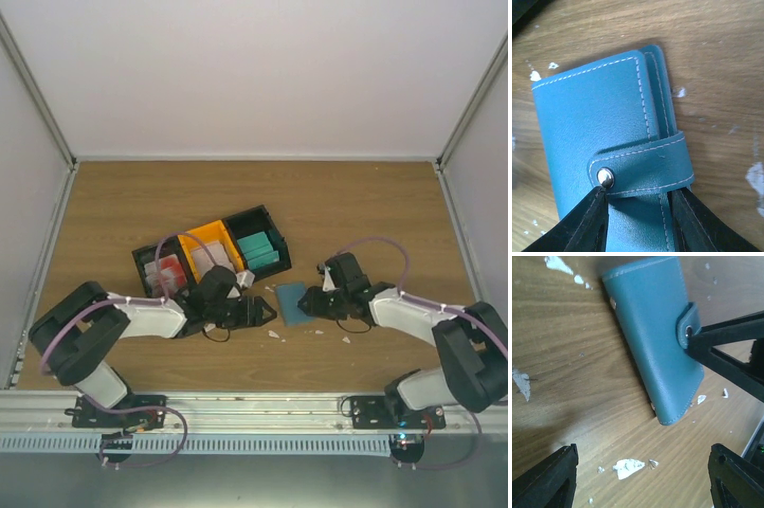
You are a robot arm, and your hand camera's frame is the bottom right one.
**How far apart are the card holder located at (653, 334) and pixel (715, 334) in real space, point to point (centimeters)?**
roughly 4.5 cm

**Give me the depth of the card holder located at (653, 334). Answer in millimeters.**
About 123 mm from the camera.

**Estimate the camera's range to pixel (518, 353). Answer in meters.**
The depth is 0.088 m.

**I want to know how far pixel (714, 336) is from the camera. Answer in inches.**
It's 5.4 in away.

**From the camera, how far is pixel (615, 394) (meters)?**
Roughly 0.128 m.

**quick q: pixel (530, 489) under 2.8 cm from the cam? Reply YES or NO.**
NO.

